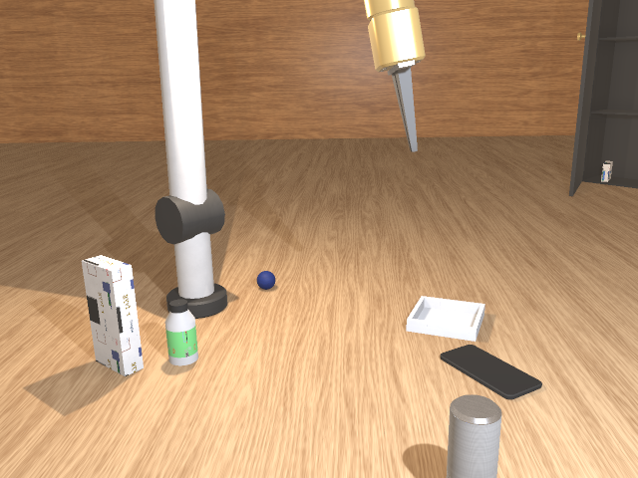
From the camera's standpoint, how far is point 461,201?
2.128 m

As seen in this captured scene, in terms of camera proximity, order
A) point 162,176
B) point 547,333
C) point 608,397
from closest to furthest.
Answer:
point 608,397, point 547,333, point 162,176

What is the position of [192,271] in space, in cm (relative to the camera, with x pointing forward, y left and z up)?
(116.1, 25.3, -6.5)

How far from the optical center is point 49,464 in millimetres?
738

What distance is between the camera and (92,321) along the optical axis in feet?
3.195

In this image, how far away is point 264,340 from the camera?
106.7cm

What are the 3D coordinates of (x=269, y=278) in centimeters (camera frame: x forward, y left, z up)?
(129.2, 11.0, -8.8)

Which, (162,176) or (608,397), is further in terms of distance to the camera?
(162,176)

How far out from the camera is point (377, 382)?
91.3 cm

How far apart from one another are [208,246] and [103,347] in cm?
29.6

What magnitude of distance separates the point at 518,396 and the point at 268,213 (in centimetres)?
128.4

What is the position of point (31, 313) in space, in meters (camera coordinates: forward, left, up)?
(1.210, 0.602, -0.156)

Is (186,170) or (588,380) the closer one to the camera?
(588,380)

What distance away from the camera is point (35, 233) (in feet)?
5.974

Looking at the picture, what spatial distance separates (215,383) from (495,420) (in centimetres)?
48.1

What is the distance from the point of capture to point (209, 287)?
1.191 metres

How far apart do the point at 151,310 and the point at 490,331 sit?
0.688 meters

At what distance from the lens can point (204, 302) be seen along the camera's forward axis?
45.70 inches

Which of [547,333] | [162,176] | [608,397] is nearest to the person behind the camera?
[608,397]

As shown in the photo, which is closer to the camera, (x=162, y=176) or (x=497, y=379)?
(x=497, y=379)

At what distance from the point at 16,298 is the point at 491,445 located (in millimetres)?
1108

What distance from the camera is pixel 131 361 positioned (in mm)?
951

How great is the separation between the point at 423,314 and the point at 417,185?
1.345 meters
